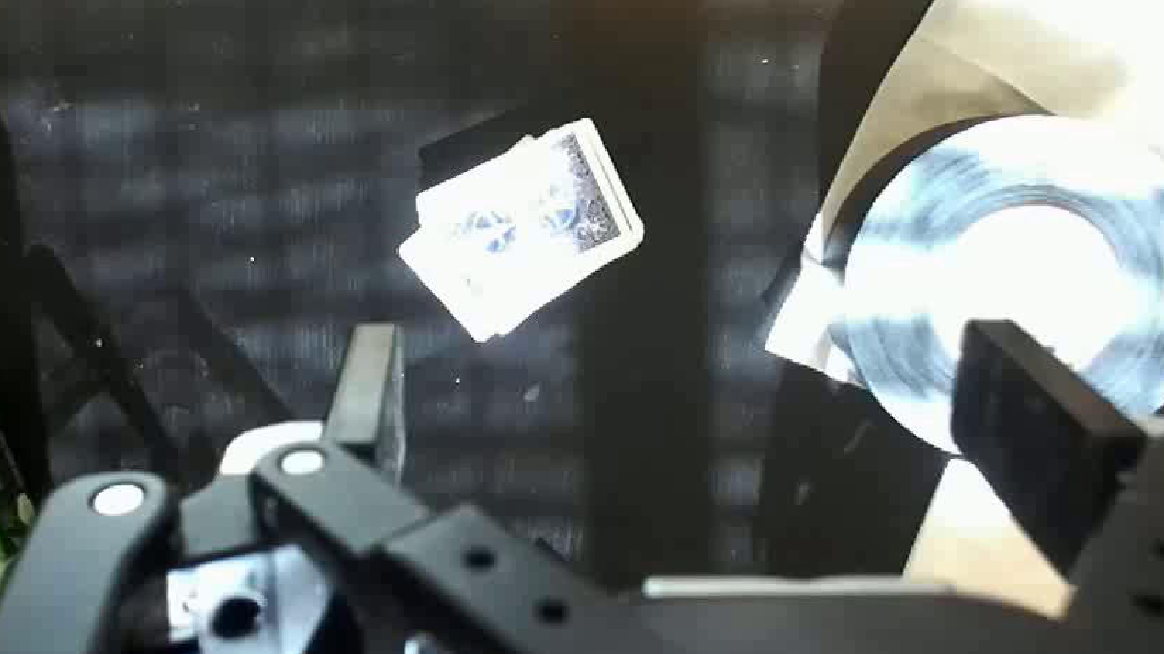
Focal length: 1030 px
How wide must the gripper open to fit around the cards?
Answer:
7.8 cm.
Work out how long the cards is.
Answer:
11.1 cm.
